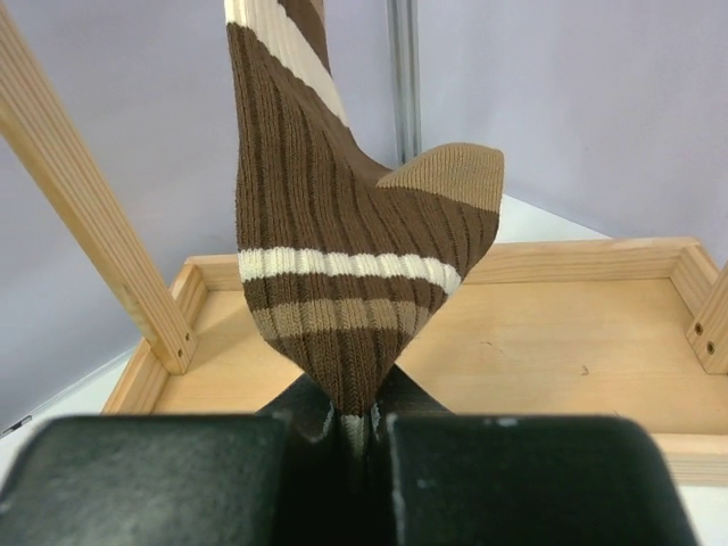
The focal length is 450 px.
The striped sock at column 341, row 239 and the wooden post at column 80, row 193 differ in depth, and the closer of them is the striped sock.
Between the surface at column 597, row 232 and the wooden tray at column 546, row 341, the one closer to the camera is the wooden tray at column 546, row 341.
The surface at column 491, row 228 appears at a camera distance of 12.9 cm.
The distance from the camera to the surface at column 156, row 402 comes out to 44.3 cm.
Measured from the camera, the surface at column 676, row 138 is 46.3 cm away.
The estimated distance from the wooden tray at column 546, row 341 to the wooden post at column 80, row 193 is 43.2 cm.
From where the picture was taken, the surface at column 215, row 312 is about 52.8 cm away.
